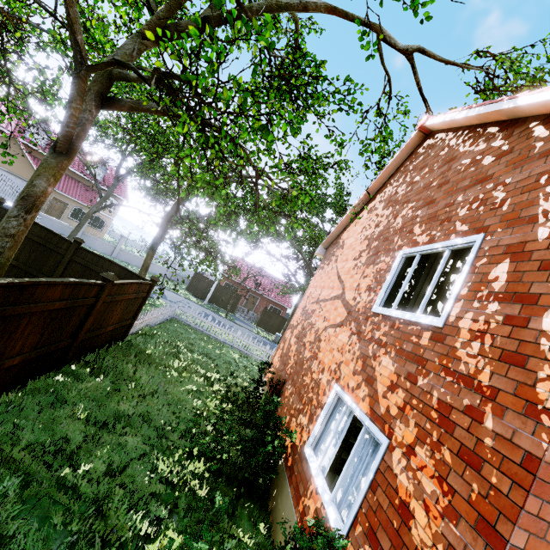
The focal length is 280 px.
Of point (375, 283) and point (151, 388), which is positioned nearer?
point (375, 283)

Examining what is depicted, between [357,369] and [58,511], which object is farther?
[357,369]

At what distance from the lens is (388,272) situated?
5730mm

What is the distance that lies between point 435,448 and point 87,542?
4.36 metres

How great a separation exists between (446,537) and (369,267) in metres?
5.16

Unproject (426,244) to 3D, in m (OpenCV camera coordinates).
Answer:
(2.72, -0.55, 4.93)

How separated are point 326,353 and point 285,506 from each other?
304cm

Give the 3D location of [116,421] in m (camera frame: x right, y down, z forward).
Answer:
(-3.31, 3.06, 5.75)

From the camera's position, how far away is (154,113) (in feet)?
23.4

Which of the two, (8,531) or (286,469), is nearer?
(8,531)

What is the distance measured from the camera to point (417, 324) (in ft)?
13.4

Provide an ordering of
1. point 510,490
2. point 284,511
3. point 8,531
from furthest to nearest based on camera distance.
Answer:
1. point 284,511
2. point 8,531
3. point 510,490

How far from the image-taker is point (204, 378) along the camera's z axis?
9.79 meters

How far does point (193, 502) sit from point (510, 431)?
4.91 m

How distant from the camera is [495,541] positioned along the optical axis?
2.06 metres

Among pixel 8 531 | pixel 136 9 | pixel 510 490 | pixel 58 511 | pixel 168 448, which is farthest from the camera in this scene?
pixel 136 9

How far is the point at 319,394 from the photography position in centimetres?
596

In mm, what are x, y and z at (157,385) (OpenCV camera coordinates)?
(-3261, 3070, 7645)

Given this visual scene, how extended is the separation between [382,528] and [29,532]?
406 centimetres

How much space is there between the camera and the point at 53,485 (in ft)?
12.5

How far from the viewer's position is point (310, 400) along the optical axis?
6.19 m

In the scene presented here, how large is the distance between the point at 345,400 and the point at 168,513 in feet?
11.0

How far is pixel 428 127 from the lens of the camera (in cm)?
729
